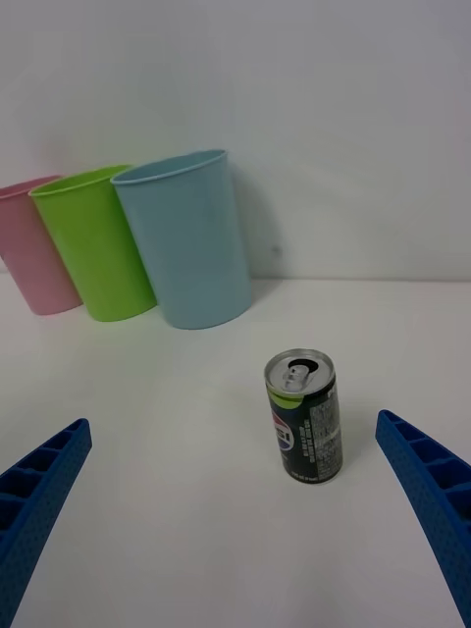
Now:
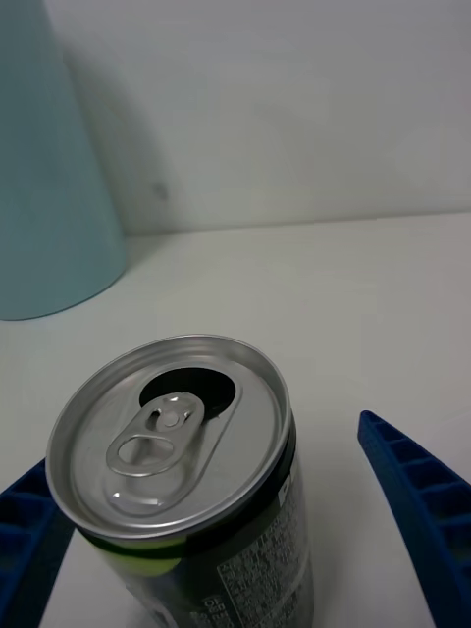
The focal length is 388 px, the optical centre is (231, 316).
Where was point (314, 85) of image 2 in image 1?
[385, 197]
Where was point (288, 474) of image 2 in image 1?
[331, 388]
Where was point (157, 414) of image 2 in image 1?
[294, 370]
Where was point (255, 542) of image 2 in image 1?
[320, 405]
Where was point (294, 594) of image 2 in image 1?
[332, 440]
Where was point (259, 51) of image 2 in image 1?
[351, 176]
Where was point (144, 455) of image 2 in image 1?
[291, 379]
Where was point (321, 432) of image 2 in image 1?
[358, 404]
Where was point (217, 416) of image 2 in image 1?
[312, 372]
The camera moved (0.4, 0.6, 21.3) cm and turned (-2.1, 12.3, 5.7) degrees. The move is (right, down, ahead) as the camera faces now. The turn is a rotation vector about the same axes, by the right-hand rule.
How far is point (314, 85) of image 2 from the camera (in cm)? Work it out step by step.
Same point in image 1: (385, 197)
Lens distortion: small
Corrected for the turn = (385, 197) rotated by (2.1, -12.3, -5.7) degrees = (284, 178)
Parallax in y = 178 − 85 = 93 px
Pixels from centre = 178 − 316 = -138 px
Depth = (focal length × move down − pixels from centre × move ahead) / parallax = (388 × 0.6 − (-138) × 21.3) / 93 = (232.8 − (-2939.4)) / 93 = 3172.2 / 93 = 34.1 cm
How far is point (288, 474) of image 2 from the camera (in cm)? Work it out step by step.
Same point in image 1: (331, 388)
Lens distortion: small
Corrected for the turn = (331, 388) rotated by (2.1, -12.3, -5.7) degrees = (251, 365)
Parallax in y = 365 − 474 = -109 px
Pixels from centre = 365 − 316 = 49 px
Depth = (focal length × move down − pixels from centre × move ahead) / parallax = (388 × 0.6 − 49 × 21.3) / (-109) = (232.8 − 1043.7) / (-109) = -810.9 / (-109) = 7.4 cm
